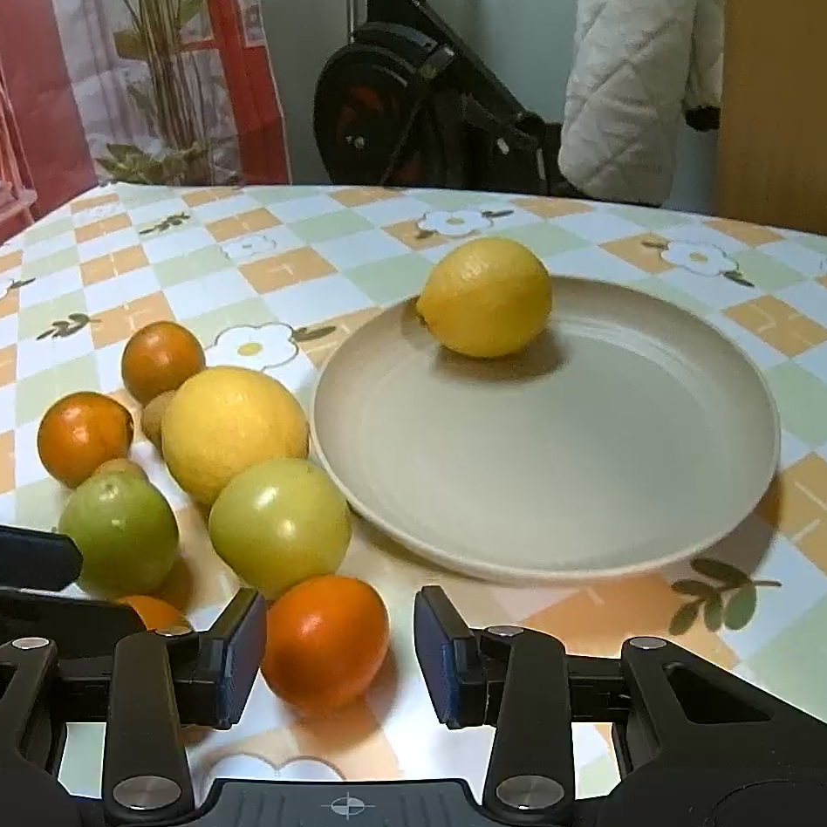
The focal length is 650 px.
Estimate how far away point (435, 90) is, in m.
1.110
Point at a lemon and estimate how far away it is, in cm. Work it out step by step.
Position in the image: (485, 297)
Opposite edges: (449, 252), (526, 348)
Span in pixels = √((526 - 449)² + (348 - 252)²) = 123 px
True span ≈ 5.6 cm
Depth = focal length · true span / span in pixels = 650 · 5.6 / 123 = 29.6 cm
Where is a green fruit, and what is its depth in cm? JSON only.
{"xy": [119, 521], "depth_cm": 21.2}
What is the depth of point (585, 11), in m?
0.662
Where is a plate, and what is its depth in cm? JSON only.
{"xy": [702, 485], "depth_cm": 22.4}
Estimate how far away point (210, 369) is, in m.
0.255
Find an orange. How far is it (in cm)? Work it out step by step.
Position in the image: (327, 641)
Opposite edges: (320, 714), (333, 575)
Span in pixels = √((333 - 320)² + (714 - 575)²) = 140 px
True span ≈ 4.1 cm
Depth = focal length · true span / span in pixels = 650 · 4.1 / 140 = 19.0 cm
